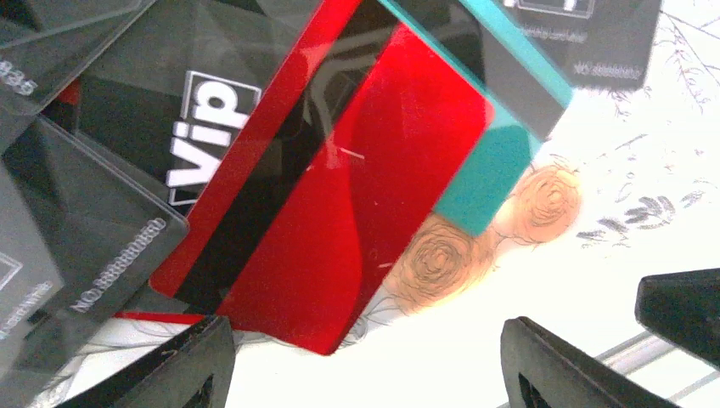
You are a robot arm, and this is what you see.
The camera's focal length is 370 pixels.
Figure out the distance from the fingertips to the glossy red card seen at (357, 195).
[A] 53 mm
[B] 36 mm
[B]
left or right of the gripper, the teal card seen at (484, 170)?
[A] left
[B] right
[B]
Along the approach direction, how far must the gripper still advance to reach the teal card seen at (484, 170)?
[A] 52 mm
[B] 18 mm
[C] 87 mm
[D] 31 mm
[D]
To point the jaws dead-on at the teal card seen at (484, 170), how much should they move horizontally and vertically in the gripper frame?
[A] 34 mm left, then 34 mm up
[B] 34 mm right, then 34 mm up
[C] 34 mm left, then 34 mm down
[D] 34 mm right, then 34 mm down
[B]
